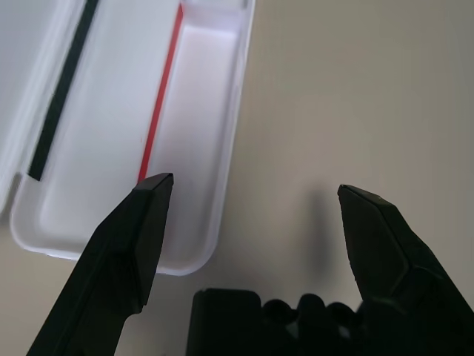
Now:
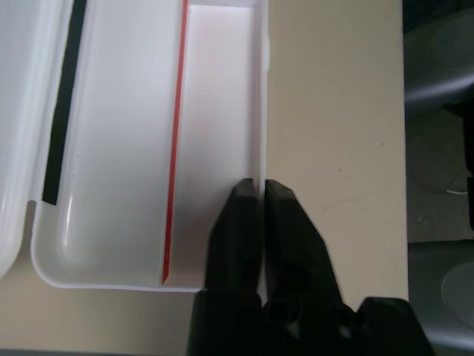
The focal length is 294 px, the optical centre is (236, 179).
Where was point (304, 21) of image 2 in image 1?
[444, 151]
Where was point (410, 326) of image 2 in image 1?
on the gripper
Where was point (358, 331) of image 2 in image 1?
on the gripper
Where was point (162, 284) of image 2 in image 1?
hidden
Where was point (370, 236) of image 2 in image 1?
out of view
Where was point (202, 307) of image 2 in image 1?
on the gripper
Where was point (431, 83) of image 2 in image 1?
out of view
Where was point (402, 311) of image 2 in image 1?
on the gripper
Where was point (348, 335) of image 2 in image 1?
on the gripper
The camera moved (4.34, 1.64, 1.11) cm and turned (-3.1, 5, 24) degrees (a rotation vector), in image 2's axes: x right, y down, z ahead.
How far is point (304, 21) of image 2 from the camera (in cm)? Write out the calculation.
In image 1: (444, 151)
Lens distortion: small
Without the rotation = (444, 151) rotated by (3.1, -5, -24) degrees = (380, 63)
Disparity in x = 380 - 304 = 76 px
Pixels from centre = 380 - 236 = 144 px
Depth = (focal length * move right - pixels from centre * move ahead) / disparity = (294 * 4.34 - 144 * 1.11) / 76 = (1275.96 - 159.84) / 76 = 1116.12 / 76 = 14.7 cm
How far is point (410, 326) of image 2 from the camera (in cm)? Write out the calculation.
In image 1: it moves with the camera, so can't triangulate
Depth ~ 5.8 cm
